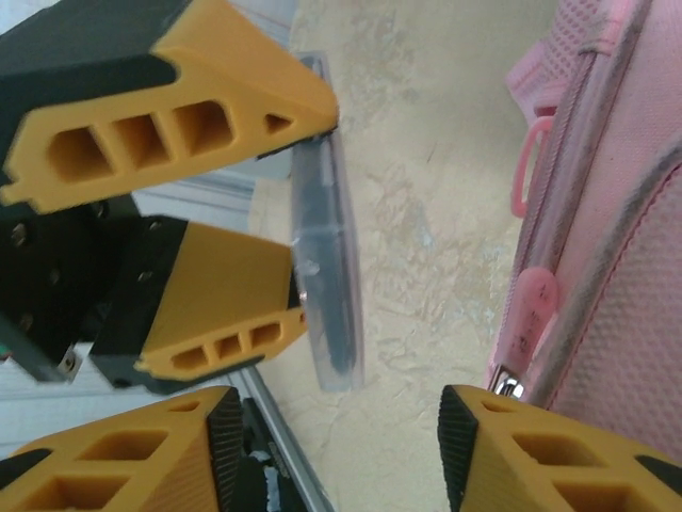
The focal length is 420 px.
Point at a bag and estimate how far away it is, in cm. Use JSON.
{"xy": [628, 235], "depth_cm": 7.9}
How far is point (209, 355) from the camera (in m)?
0.129
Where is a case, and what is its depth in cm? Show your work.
Pixel: (324, 289)
Endpoints: (295, 265), (357, 258)
Apparent span = sqrt((357 - 295)**2 + (265 - 258)**2) = 62 px
Physical span ~ 1.2 cm
Depth = focal length * physical span / apparent span = 420 * 1.2 / 62 = 8.1 cm
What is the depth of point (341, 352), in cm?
9.4
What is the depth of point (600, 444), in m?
0.065
